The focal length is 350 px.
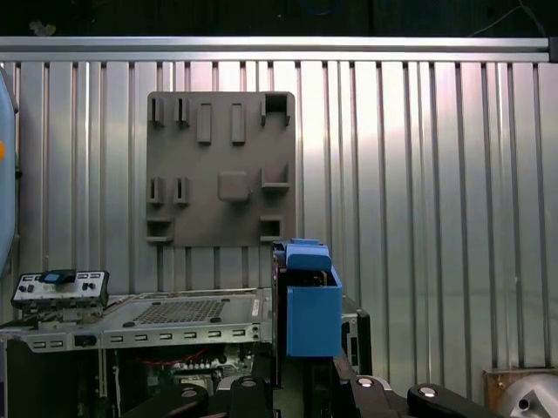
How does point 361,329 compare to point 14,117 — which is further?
point 14,117

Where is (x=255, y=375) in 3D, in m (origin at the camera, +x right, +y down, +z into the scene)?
(-0.008, 0.055, 0.116)

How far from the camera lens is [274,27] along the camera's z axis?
1321mm

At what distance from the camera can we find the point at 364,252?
19.36 inches

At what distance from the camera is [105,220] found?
479 millimetres

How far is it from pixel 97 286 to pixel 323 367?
302mm

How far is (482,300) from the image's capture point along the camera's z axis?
19.50 inches

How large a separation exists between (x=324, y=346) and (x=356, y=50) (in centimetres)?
48.7

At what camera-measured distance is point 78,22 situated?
129.0 centimetres

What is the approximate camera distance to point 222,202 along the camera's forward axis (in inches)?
18.81

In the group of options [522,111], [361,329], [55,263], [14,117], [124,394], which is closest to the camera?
[361,329]

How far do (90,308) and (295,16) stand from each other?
132.4 cm

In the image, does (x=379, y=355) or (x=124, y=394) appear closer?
(x=124, y=394)

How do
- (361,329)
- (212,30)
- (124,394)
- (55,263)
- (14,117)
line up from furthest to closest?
(212,30) > (55,263) > (14,117) > (124,394) > (361,329)

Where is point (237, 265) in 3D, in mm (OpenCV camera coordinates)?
(-58, 73, 483)

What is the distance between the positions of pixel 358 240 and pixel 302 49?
0.949 ft

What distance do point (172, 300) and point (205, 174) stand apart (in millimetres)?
173

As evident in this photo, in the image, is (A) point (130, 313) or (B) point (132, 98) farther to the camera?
(B) point (132, 98)

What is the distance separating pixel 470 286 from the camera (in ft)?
1.625

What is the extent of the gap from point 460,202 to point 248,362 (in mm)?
376

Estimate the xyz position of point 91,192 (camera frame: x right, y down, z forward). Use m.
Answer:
(-0.262, -0.029, 0.479)

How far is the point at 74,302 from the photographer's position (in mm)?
350

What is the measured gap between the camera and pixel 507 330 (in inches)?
19.49
